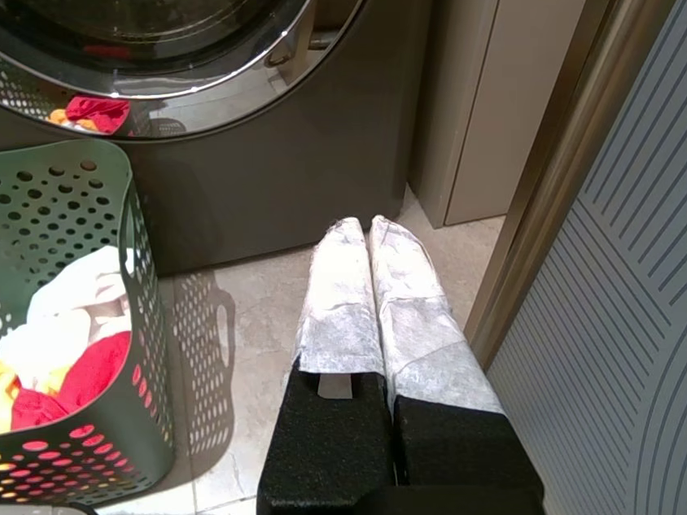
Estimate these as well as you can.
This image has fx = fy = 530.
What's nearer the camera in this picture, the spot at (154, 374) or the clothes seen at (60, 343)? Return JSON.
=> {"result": "spot at (154, 374)"}
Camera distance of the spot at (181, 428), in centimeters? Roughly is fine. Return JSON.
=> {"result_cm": 69}
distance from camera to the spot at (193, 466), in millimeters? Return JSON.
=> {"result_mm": 659}
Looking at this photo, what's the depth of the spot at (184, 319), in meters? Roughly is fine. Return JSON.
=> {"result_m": 0.81}
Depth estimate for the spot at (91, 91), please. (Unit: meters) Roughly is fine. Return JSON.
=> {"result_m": 0.56}
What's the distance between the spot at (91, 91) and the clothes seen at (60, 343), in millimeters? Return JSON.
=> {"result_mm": 325}
